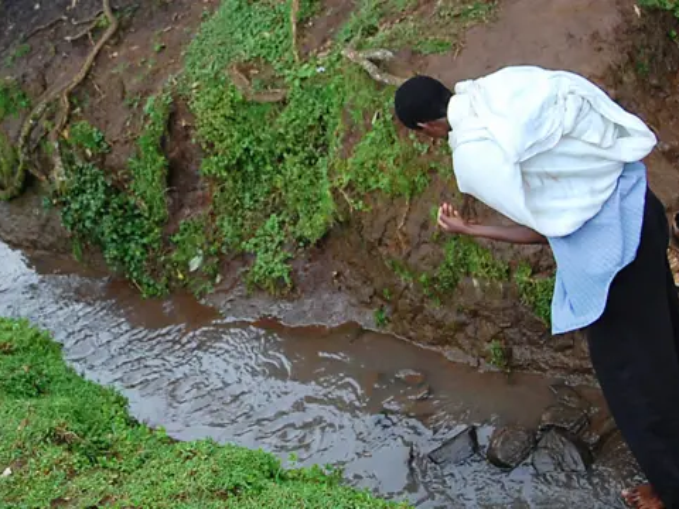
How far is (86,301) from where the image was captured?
710 centimetres

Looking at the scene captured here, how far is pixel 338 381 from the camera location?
5605 millimetres

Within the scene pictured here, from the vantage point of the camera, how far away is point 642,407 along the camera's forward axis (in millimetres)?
3193

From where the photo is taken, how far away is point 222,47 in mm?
7096

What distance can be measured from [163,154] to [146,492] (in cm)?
367

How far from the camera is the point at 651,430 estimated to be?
3238 millimetres

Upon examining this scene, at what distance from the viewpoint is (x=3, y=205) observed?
8.31 meters

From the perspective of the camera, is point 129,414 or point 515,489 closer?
point 515,489

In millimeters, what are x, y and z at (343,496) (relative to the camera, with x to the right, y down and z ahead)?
(17, 1158, 3926)

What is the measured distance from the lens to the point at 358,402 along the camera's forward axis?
5383mm

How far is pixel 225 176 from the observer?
672 cm

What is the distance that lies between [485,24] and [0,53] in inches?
217

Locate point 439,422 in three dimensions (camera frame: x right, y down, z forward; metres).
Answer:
(0.61, 1.03, 5.05)

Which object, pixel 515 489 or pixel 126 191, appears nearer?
pixel 515 489

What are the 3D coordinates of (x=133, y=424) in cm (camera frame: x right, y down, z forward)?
(-128, 106, 511)

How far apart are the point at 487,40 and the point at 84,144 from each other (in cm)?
375

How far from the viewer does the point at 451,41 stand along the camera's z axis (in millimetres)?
5708

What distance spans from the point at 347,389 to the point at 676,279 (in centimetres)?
220

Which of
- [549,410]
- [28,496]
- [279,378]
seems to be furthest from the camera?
[279,378]

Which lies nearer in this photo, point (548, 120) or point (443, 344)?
point (548, 120)

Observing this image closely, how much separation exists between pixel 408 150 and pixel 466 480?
2.18 metres

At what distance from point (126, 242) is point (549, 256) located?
3793 mm

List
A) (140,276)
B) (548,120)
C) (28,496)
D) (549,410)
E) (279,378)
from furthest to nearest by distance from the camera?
(140,276) > (279,378) > (549,410) > (28,496) > (548,120)
